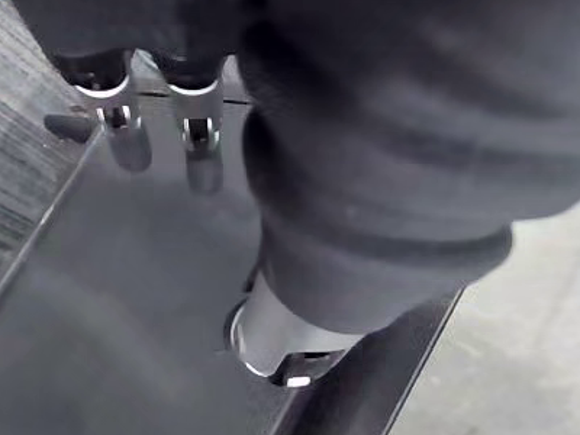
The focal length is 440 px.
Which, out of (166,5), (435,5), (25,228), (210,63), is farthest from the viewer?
(25,228)

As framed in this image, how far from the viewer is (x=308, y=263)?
3.10 inches

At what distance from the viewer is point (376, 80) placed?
2.17 inches

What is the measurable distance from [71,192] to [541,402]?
0.398m

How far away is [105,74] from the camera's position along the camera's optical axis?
127mm

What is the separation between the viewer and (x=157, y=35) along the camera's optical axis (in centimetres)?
8.3

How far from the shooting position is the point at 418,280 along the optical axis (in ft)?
0.247

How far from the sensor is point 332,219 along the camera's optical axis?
70 mm

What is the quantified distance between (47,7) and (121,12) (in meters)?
0.015

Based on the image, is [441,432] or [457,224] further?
[441,432]

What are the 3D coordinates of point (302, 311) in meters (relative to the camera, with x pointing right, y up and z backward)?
(0.002, -0.020, -0.091)

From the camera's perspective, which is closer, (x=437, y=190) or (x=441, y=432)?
(x=437, y=190)

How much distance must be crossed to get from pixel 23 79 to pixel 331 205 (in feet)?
2.067

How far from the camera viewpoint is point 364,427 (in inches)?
6.49

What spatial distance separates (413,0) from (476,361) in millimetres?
139

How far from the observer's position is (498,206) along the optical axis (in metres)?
0.065

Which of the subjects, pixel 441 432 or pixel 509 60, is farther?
pixel 441 432

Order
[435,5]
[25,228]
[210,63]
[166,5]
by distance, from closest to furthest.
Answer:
[435,5]
[166,5]
[210,63]
[25,228]

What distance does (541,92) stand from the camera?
0.053 m

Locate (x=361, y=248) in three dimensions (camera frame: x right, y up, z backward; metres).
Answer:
(0.012, -0.005, -0.072)

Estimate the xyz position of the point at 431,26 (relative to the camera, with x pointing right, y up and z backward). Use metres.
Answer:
(0.015, 0.021, -0.050)
